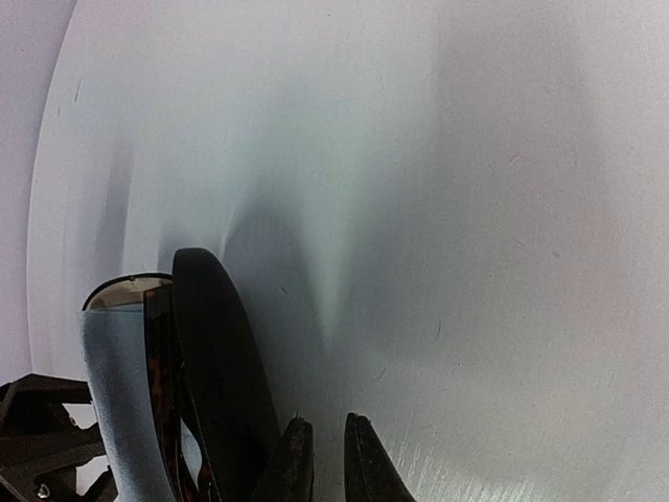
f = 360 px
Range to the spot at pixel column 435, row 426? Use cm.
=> About 10.1 cm.
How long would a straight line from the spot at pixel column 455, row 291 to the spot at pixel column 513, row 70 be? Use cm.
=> It comes to 6.9 cm.
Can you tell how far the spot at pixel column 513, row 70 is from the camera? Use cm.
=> Looks like 8.8 cm.
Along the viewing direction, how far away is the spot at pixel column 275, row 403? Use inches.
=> About 5.2 in from the camera.
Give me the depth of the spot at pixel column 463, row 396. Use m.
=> Roughly 0.096 m.
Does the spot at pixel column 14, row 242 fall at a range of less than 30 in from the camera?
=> yes
